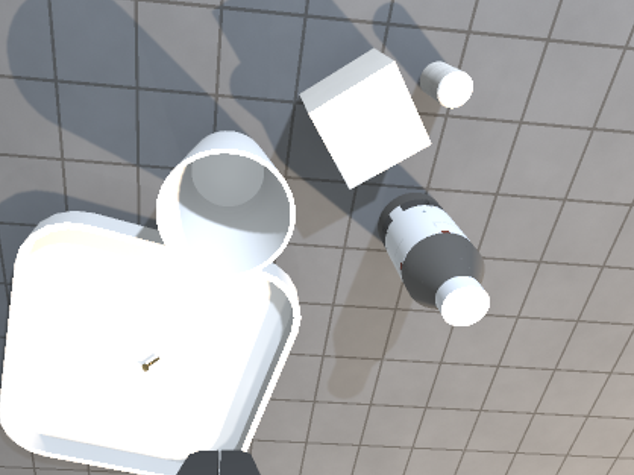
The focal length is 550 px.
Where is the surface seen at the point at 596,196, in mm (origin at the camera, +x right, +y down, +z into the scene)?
(225, -31, 485)

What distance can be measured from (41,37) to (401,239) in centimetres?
28.9

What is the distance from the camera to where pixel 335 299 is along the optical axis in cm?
49.6

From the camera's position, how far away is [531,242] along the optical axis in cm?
49.6

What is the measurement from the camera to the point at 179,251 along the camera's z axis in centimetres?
36.1

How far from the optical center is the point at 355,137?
0.373 meters

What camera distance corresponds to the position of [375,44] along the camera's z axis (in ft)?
1.342

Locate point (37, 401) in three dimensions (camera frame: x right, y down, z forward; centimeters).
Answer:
(-27.3, 16.0, 50.1)

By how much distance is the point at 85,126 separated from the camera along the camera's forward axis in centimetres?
40.3

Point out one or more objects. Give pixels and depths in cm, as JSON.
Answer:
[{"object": "cylinder", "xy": [446, 84], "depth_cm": 38.5}, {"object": "tray", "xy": [123, 325], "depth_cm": 47.7}, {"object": "cup", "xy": [225, 208], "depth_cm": 43.8}, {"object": "cube", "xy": [366, 117], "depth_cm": 36.9}, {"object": "bottle", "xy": [434, 258], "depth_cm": 37.6}]

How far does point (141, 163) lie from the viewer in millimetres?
421

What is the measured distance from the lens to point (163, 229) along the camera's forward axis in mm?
349
